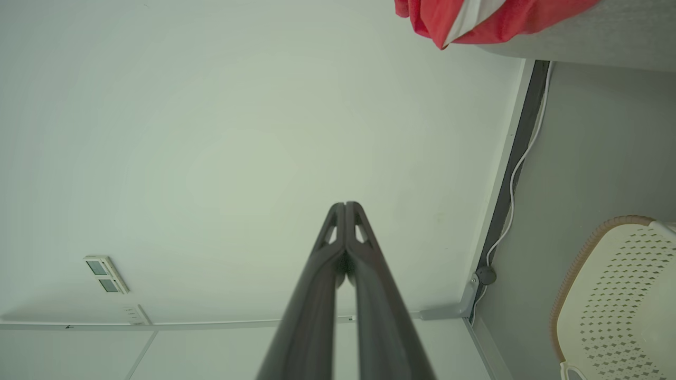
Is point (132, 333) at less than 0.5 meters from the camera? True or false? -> false
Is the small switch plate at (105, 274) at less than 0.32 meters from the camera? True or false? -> false
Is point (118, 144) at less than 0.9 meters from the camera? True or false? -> true
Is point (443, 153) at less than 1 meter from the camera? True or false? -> true
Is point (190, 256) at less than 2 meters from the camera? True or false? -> true
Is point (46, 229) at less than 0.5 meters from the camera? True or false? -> false
